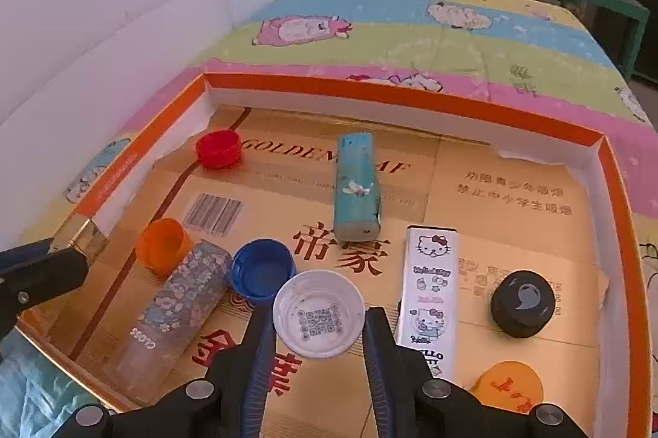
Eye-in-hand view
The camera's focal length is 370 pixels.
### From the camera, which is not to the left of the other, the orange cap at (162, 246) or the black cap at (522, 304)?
The black cap.

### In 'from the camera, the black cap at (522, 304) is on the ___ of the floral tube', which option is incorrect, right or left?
Left.

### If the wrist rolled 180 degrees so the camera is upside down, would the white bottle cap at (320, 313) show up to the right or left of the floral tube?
Left.

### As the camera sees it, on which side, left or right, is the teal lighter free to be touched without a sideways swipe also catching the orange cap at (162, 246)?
Right.

